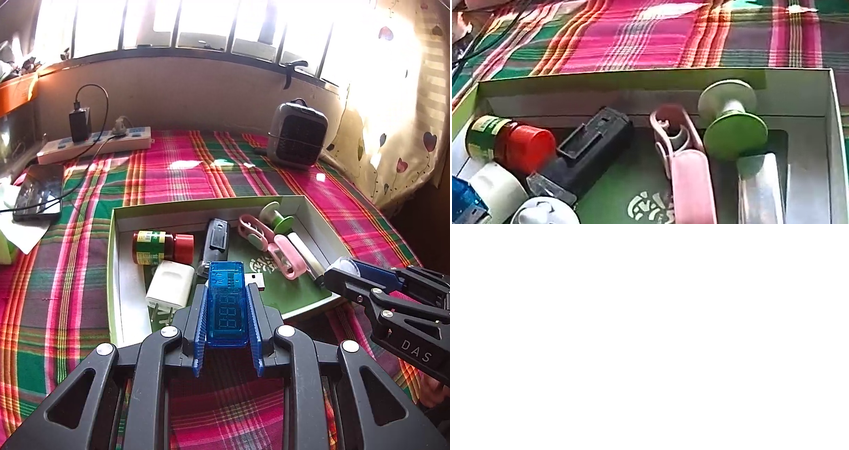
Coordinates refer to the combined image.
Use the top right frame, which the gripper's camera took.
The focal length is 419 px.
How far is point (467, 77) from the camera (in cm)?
35.2
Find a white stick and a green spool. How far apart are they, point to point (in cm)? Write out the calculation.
White stick: at (762, 201), depth ≈ 19.4 cm
Green spool: at (731, 123), depth ≈ 20.6 cm
Difference across the image ≈ 4.0 cm
Depth difference = 20.6 − 19.4 = 1.2 cm
Total distance = √(difference across the image² + depth difference²) = √(4.0² + 1.2²) = 4.2 cm
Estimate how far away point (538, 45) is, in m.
0.36
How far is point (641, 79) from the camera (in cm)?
24.5
